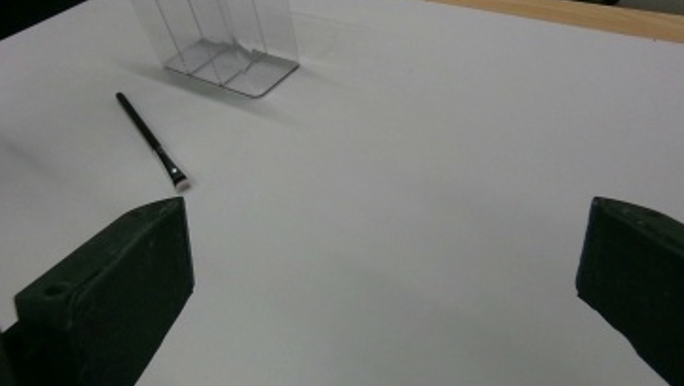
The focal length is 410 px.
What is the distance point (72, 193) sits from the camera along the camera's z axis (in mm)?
280

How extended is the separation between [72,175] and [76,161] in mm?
14

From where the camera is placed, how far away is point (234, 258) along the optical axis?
9.04 inches

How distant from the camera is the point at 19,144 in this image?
0.33m

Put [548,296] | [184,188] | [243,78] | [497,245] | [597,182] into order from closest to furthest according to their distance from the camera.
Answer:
[548,296]
[497,245]
[597,182]
[184,188]
[243,78]

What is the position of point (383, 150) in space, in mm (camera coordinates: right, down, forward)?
(28, -29, 274)

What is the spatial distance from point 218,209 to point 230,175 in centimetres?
2.9

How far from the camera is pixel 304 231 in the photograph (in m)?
0.24

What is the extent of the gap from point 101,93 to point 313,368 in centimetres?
31.7

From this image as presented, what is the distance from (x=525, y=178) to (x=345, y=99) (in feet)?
0.48

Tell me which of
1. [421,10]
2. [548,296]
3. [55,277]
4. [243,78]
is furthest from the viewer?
[421,10]

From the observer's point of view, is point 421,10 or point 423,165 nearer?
point 423,165

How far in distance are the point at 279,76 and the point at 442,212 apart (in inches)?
7.30

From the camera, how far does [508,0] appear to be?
0.44m

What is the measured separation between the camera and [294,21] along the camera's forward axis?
41.7cm

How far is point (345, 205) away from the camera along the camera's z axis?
246 millimetres

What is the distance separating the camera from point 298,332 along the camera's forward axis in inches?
7.76

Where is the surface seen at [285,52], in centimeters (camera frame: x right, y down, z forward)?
(-4.6, -11.5, 33.4)

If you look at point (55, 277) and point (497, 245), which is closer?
point (55, 277)

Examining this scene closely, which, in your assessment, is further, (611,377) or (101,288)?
(611,377)

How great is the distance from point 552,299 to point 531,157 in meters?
0.10

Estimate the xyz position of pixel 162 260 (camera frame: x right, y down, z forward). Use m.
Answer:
(-0.034, 0.013, 0.078)

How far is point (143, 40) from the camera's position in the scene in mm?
428
